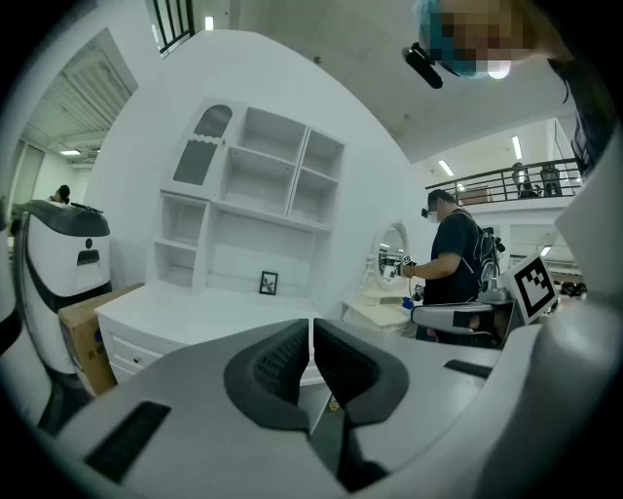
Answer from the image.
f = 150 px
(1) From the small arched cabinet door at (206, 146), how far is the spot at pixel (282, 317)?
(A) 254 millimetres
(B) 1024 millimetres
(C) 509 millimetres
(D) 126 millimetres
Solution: B
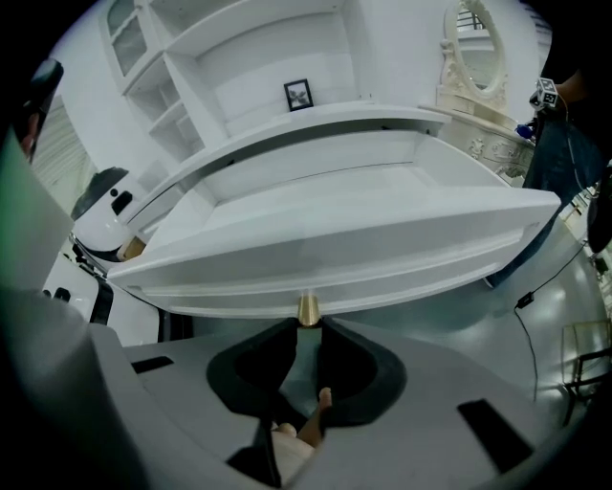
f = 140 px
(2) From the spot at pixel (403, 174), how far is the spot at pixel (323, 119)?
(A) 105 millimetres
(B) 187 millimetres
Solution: B
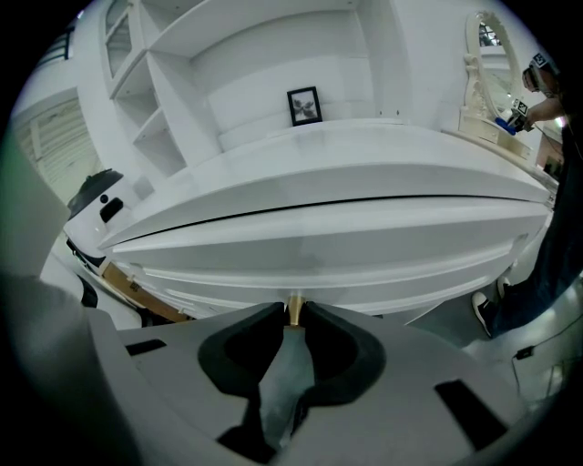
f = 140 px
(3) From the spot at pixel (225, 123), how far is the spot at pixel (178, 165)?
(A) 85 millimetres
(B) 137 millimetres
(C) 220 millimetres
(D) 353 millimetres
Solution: D
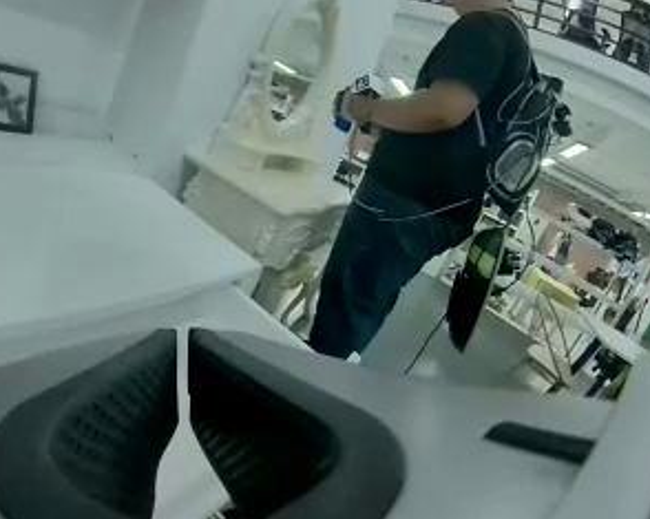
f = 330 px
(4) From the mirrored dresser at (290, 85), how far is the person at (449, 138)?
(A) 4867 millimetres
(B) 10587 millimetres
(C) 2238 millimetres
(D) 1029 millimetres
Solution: D
